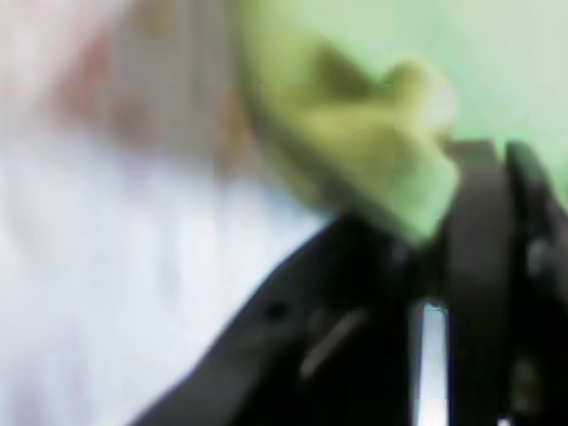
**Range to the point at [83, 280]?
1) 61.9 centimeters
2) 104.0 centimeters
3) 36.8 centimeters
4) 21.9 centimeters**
4

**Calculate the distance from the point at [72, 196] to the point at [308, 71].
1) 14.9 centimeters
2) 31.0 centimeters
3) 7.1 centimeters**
3

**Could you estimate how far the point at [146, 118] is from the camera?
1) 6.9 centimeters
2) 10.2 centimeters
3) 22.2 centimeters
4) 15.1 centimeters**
3

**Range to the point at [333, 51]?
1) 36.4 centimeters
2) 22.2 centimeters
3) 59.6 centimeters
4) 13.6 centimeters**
2

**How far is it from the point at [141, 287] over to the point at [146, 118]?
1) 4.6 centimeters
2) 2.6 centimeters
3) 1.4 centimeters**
1

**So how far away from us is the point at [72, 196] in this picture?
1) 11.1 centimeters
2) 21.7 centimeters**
2

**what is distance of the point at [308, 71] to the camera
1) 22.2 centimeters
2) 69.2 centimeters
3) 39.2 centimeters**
1

